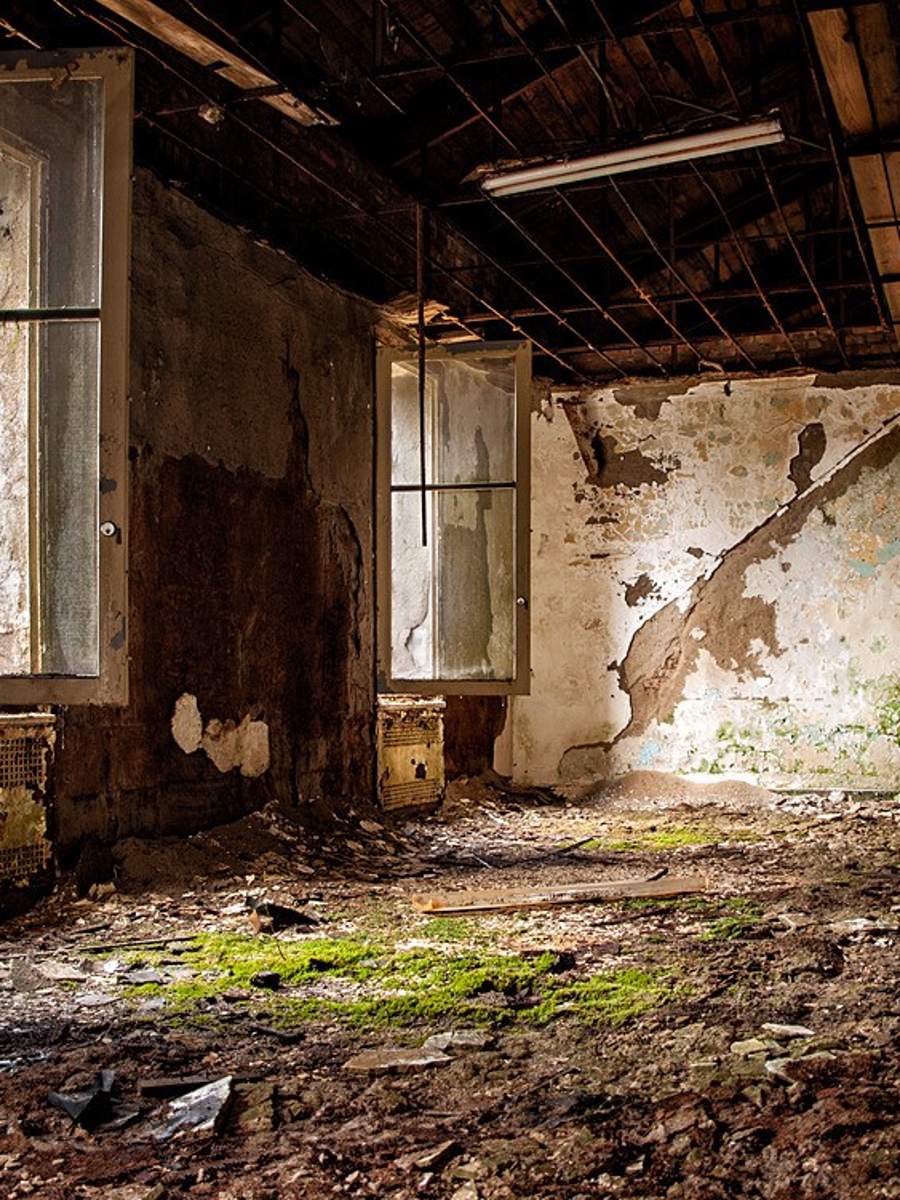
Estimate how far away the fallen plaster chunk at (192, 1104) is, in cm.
235.2
